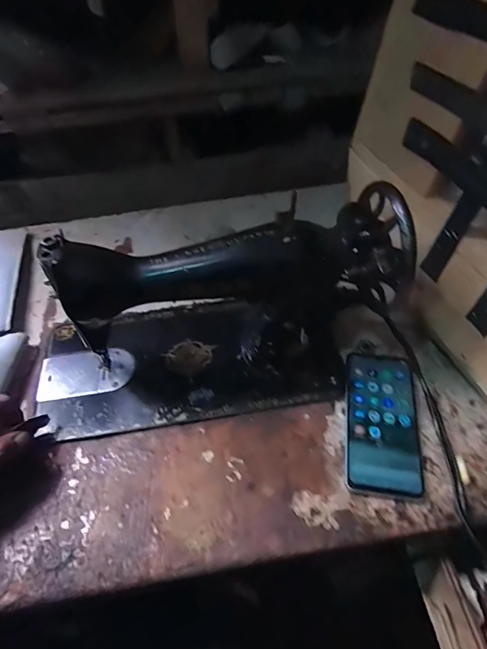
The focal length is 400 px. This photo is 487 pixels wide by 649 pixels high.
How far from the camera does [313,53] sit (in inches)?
28.68

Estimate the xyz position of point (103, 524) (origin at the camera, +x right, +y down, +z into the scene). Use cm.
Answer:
(-13.7, 19.6, 38.8)

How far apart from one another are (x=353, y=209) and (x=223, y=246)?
0.133 metres

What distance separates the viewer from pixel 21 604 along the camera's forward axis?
35.0cm

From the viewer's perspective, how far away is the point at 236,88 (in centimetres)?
70.2

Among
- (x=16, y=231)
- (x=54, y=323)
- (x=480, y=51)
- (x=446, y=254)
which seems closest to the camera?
(x=480, y=51)

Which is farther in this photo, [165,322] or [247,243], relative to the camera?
[165,322]

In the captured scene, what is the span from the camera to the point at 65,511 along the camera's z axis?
0.398m

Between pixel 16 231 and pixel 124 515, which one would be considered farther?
pixel 16 231

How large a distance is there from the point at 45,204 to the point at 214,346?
1.650 ft

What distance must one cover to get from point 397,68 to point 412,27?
0.041 metres

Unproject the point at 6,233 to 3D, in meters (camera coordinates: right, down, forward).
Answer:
(-0.406, -0.155, 0.679)

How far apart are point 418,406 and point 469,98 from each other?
32.1cm

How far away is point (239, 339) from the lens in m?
0.524

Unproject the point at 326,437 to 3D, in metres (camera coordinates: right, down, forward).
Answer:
(0.091, 0.125, 0.437)

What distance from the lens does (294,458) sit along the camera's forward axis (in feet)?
1.391

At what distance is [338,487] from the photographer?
1.319 feet

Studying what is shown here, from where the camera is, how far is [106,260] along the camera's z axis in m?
0.378

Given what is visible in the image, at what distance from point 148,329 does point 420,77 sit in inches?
17.42

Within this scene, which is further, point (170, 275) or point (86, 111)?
point (86, 111)

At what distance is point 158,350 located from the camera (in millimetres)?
516

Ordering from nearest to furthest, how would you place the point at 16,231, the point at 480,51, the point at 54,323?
the point at 480,51, the point at 54,323, the point at 16,231

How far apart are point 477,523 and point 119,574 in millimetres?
344
